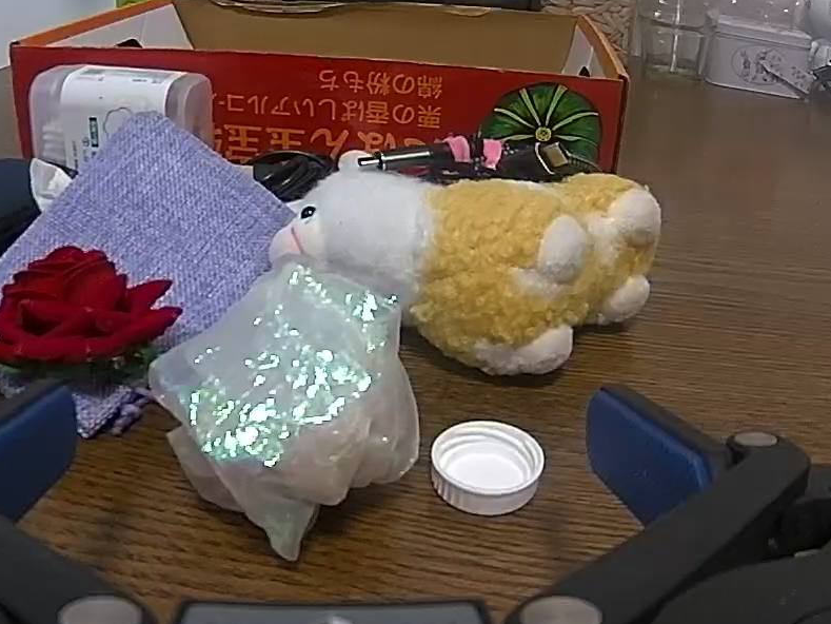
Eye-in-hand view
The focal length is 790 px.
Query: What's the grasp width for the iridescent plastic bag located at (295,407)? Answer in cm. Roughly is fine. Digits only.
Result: 6
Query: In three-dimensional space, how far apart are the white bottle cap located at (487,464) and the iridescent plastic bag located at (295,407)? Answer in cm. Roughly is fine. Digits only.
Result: 7
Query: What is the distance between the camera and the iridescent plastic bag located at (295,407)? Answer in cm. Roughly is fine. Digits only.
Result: 16
